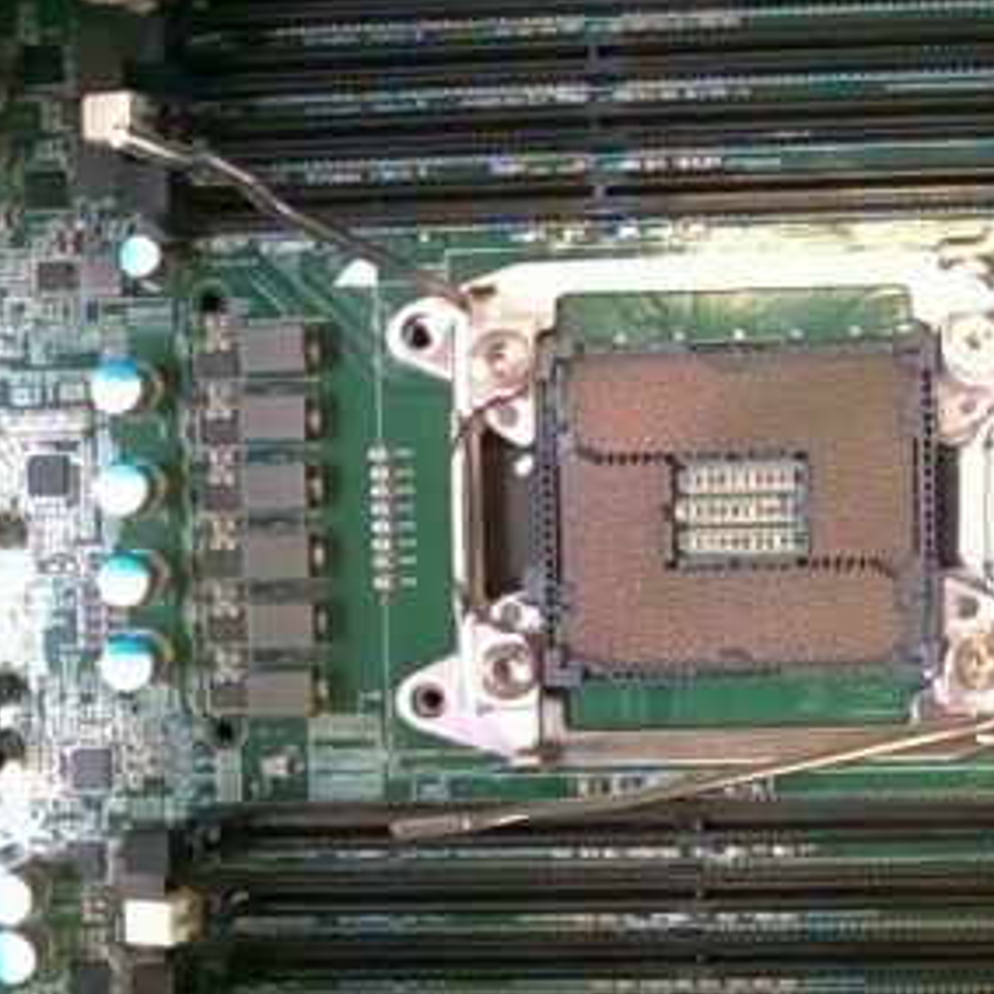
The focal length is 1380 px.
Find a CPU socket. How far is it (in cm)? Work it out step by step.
Location: (750, 505)
Endpoints: (724, 256), (734, 760)
Apparent size = sqrt((734 - 724)^2 + (760 - 256)^2) = 504 px
Physical size ≈ 7.7 cm
Distance from the camera = focal length * physical size / apparent size = 1380 * 7.7 / 504 = 21.1 cm
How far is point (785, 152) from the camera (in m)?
0.207
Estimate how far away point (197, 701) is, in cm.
21.8
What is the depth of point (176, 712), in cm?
21.8
